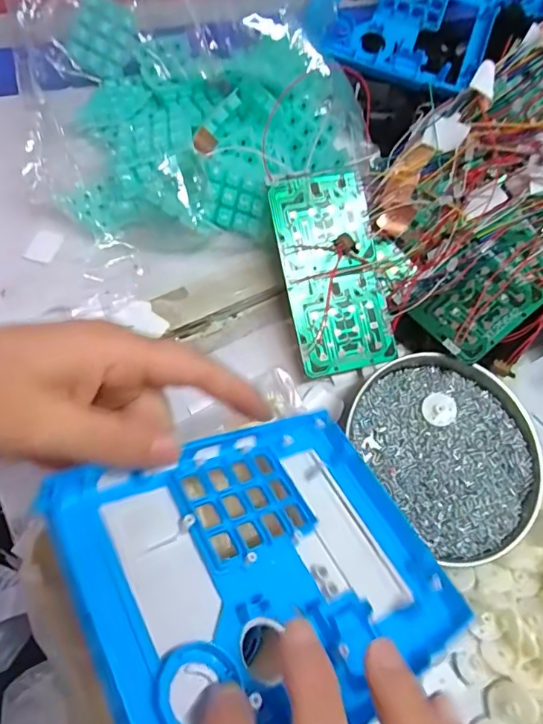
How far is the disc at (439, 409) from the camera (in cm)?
35.3
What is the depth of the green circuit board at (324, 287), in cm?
36.5
